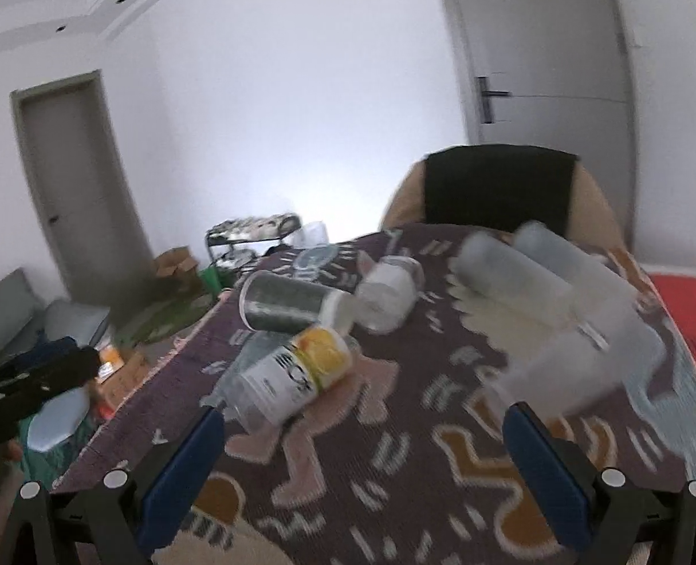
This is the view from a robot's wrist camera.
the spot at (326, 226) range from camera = 2107 mm
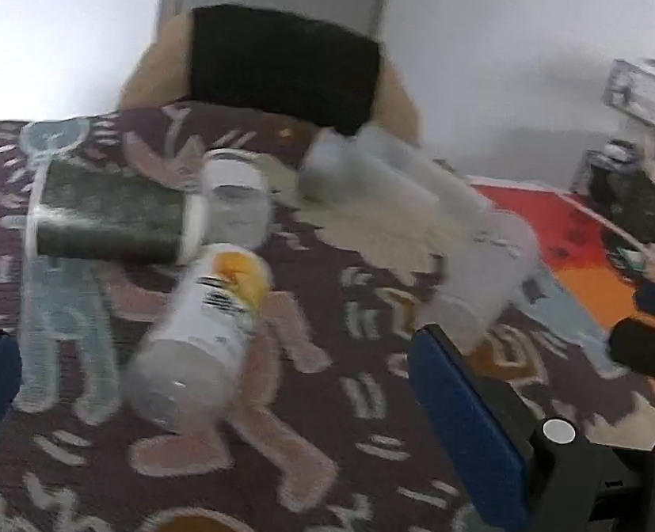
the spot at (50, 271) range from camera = 349 mm
